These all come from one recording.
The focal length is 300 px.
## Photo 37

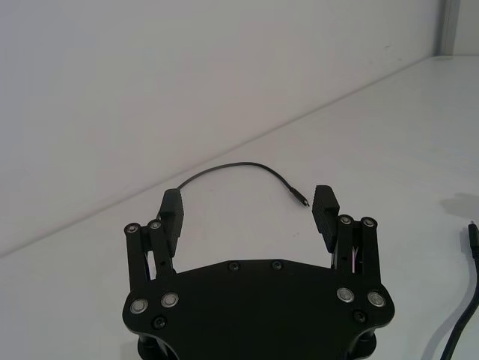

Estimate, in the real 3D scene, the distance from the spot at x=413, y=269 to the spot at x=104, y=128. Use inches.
17.0 inches

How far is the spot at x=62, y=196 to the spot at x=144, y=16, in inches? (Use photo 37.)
11.3 inches

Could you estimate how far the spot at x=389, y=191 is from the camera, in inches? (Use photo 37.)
15.6 inches

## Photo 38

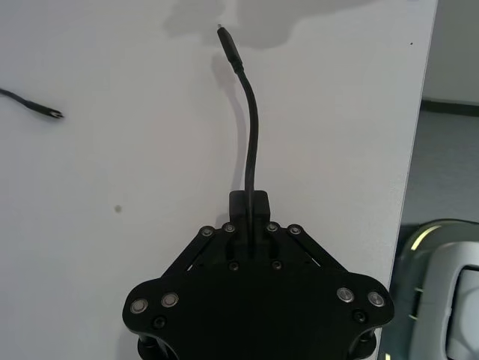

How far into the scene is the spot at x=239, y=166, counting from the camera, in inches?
8.7 inches

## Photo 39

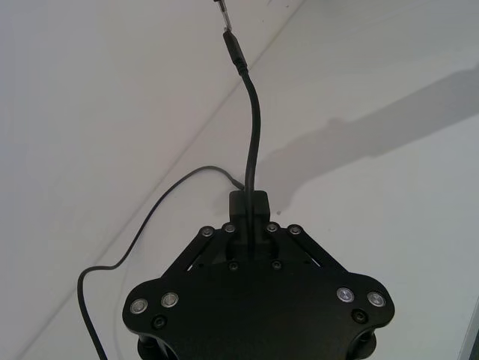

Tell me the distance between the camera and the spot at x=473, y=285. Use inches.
7.7 inches

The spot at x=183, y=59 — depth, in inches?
24.6 inches

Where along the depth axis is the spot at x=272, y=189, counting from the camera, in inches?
15.0 inches

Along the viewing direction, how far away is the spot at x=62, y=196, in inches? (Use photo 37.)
17.2 inches

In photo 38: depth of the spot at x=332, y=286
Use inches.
4.0 inches

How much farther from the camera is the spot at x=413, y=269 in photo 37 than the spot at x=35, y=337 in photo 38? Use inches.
3.3 inches

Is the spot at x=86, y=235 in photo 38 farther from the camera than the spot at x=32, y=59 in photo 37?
nope

